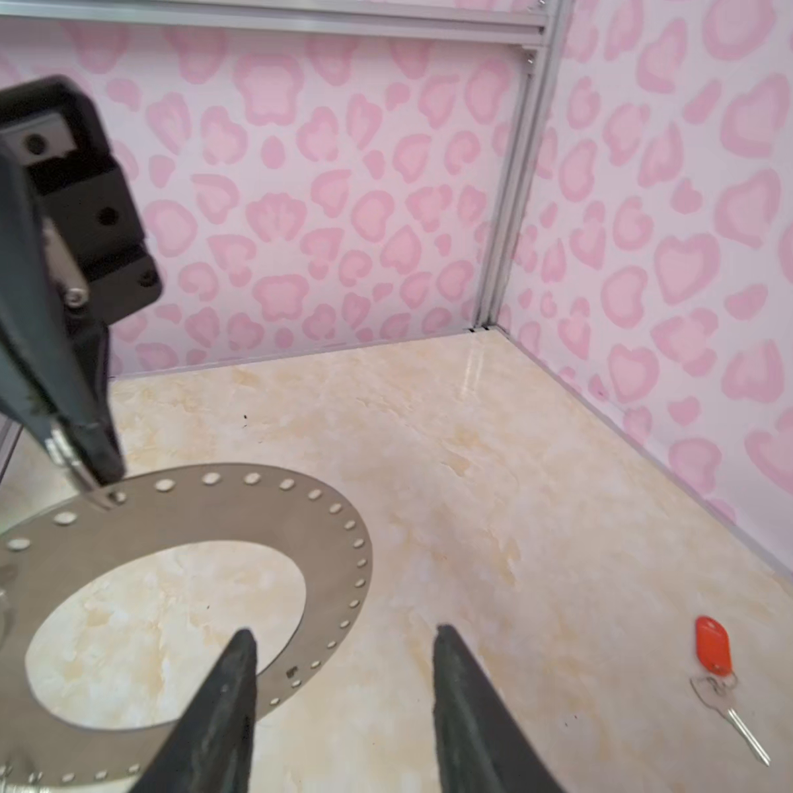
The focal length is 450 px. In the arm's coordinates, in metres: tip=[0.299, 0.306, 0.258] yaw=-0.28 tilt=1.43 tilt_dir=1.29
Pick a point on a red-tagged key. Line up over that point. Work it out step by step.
Red-tagged key: pixel (710, 634)
Going straight down, the gripper lands: below the picture
Gap right in the picture ≈ 0.305 m
Gap up in the picture ≈ 0.139 m
Picture right, in the arm's axes = (cos(yaw), sin(yaw)) = (cos(-0.28), sin(-0.28)) = (0.961, -0.276)
Picture up, in the arm's axes = (-sin(yaw), cos(yaw)) = (0.276, 0.961)
Move = gap right × picture right + gap up × picture up = 0.305 × (0.961, -0.276) + 0.139 × (0.276, 0.961) = (0.331, 0.049) m
Goal = tip + move = (0.299, 0.306) + (0.331, 0.049) = (0.630, 0.355) m
Length of the move = √(0.331² + 0.049²) = 0.335 m
Lined up already (within 0.02 m)? 0.335 ≥ 0.02, so no
